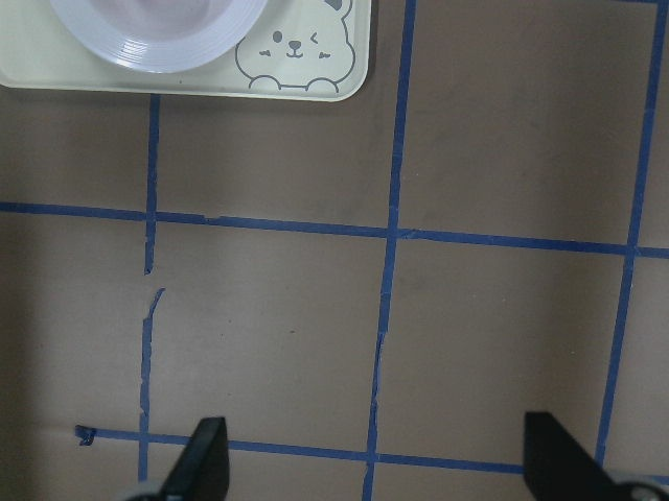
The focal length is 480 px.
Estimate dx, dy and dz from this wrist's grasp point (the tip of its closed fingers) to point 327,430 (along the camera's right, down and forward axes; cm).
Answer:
(-2.5, 13.5, 35.3)

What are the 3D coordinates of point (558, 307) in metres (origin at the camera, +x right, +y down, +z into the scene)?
(0.221, 0.061, 0.491)

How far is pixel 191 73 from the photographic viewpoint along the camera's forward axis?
47.1cm

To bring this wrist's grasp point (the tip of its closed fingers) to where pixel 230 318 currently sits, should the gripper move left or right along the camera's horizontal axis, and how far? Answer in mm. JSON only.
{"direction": "left", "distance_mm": 124}

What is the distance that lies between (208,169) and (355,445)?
0.326 m

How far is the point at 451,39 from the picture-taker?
1.518 feet

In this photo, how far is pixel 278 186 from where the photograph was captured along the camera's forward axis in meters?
0.483

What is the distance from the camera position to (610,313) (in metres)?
0.490

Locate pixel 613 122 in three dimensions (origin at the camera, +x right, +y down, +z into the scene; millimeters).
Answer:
(264, -121, 467)

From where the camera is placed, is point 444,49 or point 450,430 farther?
point 450,430

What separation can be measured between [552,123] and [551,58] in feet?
0.200

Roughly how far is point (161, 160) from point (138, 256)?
10.0 centimetres

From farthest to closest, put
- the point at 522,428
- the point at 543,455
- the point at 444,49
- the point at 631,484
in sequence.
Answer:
the point at 522,428 > the point at 444,49 > the point at 543,455 > the point at 631,484

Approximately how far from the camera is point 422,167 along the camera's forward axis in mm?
478

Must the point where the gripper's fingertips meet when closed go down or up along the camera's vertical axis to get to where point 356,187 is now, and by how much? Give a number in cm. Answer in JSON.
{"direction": "up", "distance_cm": 12.0}

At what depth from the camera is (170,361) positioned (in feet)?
1.650

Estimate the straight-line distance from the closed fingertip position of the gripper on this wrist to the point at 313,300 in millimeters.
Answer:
338

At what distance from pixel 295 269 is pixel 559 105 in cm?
30.5

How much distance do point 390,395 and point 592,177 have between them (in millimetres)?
299

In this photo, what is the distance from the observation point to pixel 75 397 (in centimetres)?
51.3

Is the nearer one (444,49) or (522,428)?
(444,49)

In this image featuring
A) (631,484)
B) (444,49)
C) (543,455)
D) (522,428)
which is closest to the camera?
(631,484)

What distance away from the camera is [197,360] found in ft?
1.649

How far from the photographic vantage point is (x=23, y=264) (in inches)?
19.54

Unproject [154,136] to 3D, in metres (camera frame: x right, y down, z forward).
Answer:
(-0.185, -0.111, 0.480)

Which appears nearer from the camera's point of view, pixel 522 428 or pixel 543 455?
pixel 543 455

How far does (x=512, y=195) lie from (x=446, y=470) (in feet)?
0.976
